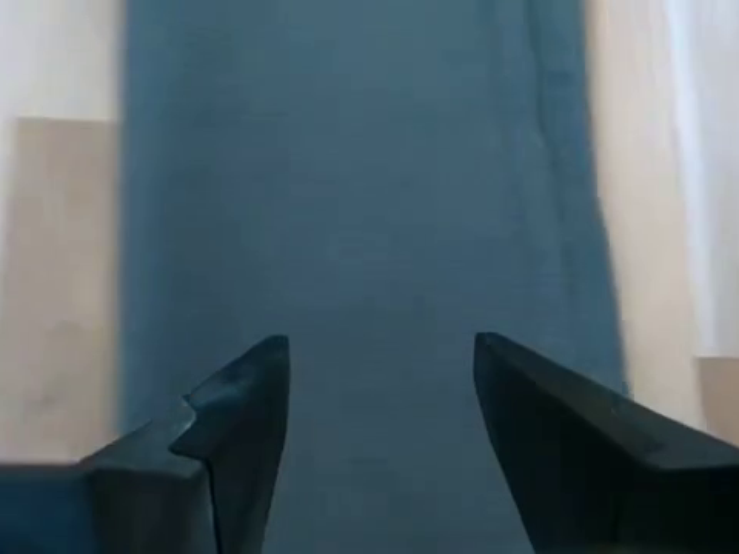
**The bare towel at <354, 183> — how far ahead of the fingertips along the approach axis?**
92 mm

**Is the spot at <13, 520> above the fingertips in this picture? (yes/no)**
no

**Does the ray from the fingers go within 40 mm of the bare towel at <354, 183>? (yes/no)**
yes

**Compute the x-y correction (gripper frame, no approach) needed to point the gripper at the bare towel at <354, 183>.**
5 mm to the left, 23 mm up

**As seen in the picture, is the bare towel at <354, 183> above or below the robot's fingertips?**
above

